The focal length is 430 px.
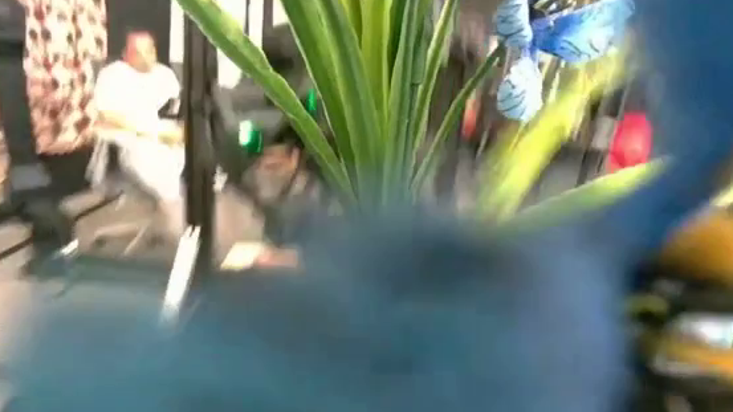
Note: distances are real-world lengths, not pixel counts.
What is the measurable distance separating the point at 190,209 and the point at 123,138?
206.7cm

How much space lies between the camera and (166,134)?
2.32m

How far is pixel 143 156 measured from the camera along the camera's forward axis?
7.635ft

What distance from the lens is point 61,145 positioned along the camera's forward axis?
3036mm

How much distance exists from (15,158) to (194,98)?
0.28 meters

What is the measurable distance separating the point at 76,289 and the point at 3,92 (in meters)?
0.30

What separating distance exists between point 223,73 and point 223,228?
247mm

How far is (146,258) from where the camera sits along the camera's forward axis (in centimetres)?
73.1

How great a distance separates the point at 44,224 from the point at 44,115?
2944 millimetres

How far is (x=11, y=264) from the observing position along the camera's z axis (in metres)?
2.29

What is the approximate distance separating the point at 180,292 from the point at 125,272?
159 millimetres

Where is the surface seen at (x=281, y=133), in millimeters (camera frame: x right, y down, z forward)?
(-80, -68, 402)

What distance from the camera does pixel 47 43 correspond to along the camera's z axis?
293.1 centimetres

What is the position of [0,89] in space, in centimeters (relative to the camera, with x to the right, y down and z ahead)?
(-49.6, -15.8, 55.6)

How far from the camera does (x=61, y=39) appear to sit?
297.2 centimetres

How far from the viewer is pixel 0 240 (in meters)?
2.57

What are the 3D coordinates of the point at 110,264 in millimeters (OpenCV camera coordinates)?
(-428, 97, 697)

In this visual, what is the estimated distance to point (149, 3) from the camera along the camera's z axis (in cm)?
303.2
